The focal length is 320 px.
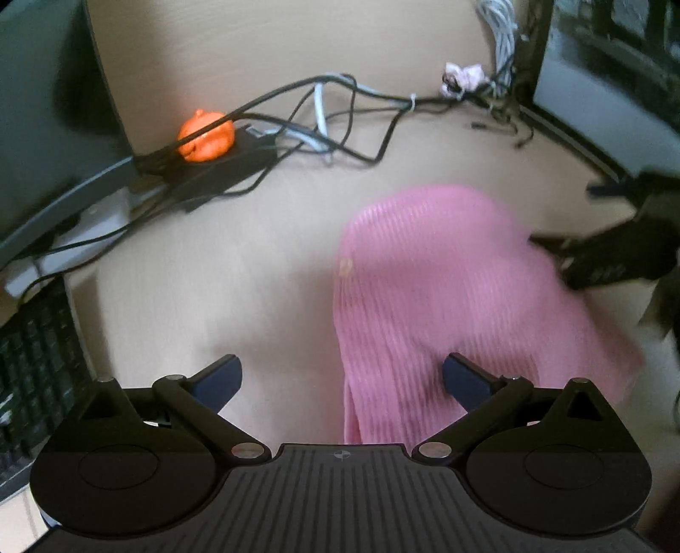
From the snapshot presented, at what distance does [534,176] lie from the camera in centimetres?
30.5

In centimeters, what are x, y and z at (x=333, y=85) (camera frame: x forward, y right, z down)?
(31.8, -1.0, -22.9)

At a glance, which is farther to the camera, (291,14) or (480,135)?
(480,135)

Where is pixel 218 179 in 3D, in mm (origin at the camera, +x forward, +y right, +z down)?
(271, -115, -97)

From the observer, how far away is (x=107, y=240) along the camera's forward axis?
0.796 ft

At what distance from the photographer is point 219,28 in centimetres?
21.4

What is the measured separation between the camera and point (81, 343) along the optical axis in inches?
6.62

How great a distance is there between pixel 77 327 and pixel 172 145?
0.168 metres

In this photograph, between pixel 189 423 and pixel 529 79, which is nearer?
pixel 189 423

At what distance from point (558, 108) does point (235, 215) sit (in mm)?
449

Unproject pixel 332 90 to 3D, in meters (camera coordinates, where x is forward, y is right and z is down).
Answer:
(0.323, -0.011, -0.224)

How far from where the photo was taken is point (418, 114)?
36.9 centimetres

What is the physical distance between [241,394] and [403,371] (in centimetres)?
9.9

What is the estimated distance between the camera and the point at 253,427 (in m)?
0.165

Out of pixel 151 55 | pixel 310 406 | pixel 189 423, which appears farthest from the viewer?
pixel 151 55

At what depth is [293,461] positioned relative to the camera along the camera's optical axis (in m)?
0.058

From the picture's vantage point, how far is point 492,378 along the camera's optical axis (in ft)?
0.331

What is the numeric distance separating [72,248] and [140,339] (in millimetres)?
138

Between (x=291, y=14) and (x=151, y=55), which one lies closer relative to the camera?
(x=151, y=55)

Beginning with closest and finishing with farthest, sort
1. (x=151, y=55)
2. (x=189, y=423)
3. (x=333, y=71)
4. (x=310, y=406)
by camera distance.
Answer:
(x=189, y=423)
(x=310, y=406)
(x=151, y=55)
(x=333, y=71)

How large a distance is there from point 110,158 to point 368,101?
301 millimetres

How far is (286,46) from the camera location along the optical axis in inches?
10.25

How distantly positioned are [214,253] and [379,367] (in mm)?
167
